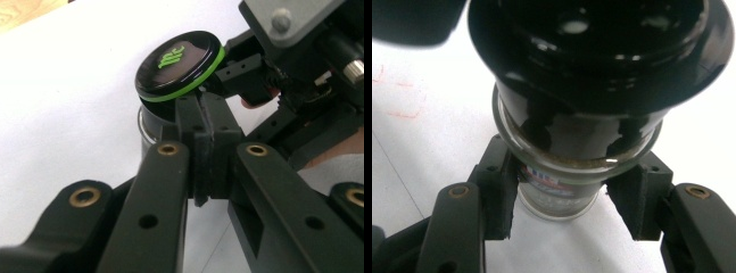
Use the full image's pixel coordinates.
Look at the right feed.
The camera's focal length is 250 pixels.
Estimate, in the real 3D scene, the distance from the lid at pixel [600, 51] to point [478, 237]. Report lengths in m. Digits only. 0.042
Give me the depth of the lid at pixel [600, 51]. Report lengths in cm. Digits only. 3.4
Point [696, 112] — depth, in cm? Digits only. 15.3
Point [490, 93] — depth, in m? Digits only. 0.152
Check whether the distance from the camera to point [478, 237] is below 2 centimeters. no
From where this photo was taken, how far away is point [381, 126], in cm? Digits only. 13.8
